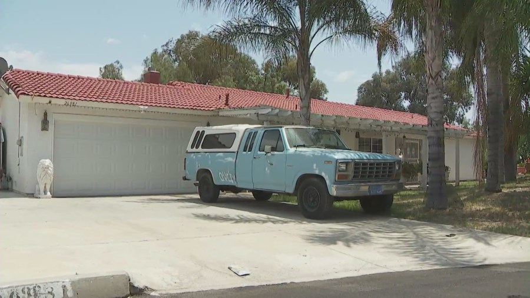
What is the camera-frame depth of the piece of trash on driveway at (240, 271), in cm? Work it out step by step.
Edges: (227, 267), (249, 275)
Real span across the line of sight ≈ 30.1 cm
Span in pixels = √((249 - 227)² + (275 - 267)²) = 23 px
Focal length ≈ 490 px
Distance from the camera = focal length × real span / span in pixels = 490 × 30.1 / 23 = 641.3 cm
